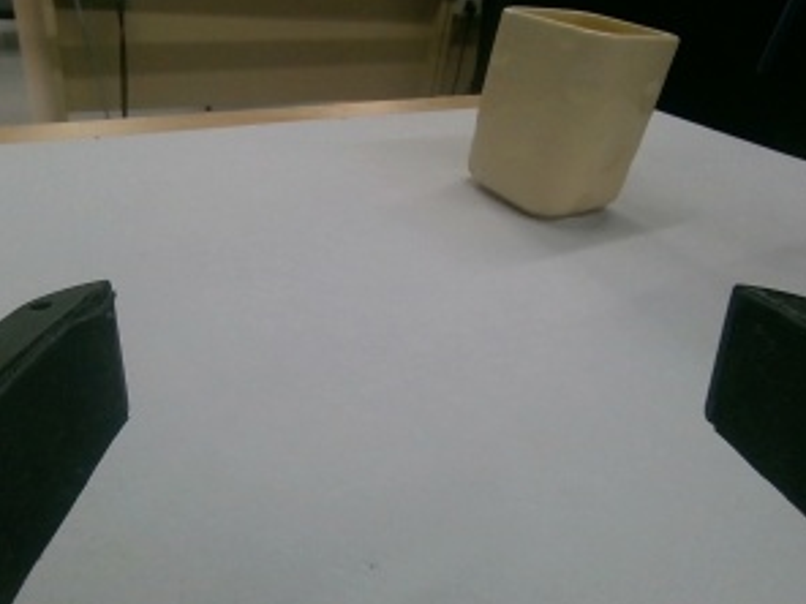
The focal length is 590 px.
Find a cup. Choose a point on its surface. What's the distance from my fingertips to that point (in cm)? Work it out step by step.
Where the fingertips would meet: pixel (406, 307), depth ~ 11.2 cm
Cup: pixel (570, 104), depth ~ 33.0 cm
Ahead = object depth - fingertip depth = 33.0 - 11.2 = 21.8 cm
Right of the fingertips ~ 11.1 cm
Down from the fingertips ~ -11.0 cm
Distance = sqrt(ahead**2 + right**2 + down**2) = sqrt(21.8**2 + 11.1**2 + (-11.0)**2) = 26.8 cm
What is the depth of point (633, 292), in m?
0.31
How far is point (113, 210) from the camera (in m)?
0.32
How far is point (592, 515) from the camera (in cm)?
18.9
